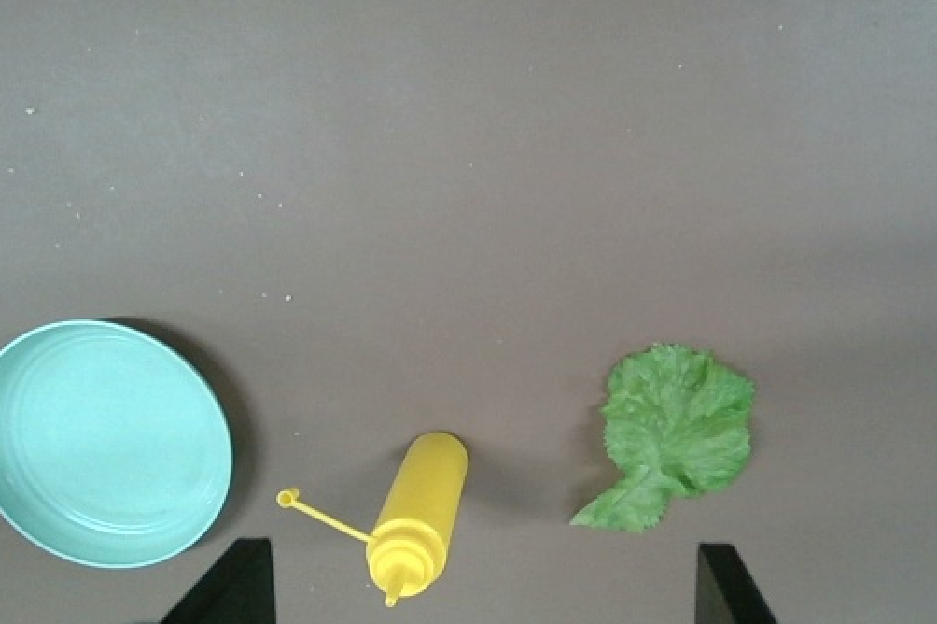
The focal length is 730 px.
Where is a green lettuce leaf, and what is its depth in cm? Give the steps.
Pixel: (678, 406)
Opposite edges: (650, 526), (696, 351)
Apparent size = sqrt((696 - 650)^2 + (526 - 351)^2) = 181 px
Real size ≈ 14.2 cm
Depth = focal length * real size / apparent size = 730 * 14.2 / 181 = 57.3 cm
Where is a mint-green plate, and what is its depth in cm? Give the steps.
Pixel: (97, 434)
Opposite edges: (4, 348), (194, 538)
Apparent size = sqrt((194 - 4)^2 + (538 - 348)^2) = 269 px
Real size ≈ 19.7 cm
Depth = focal length * real size / apparent size = 730 * 19.7 / 269 = 53.5 cm
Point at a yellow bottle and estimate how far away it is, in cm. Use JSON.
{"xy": [409, 540], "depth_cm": 41.1}
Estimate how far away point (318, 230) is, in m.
0.526
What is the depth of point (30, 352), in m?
0.534
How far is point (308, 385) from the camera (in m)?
0.551
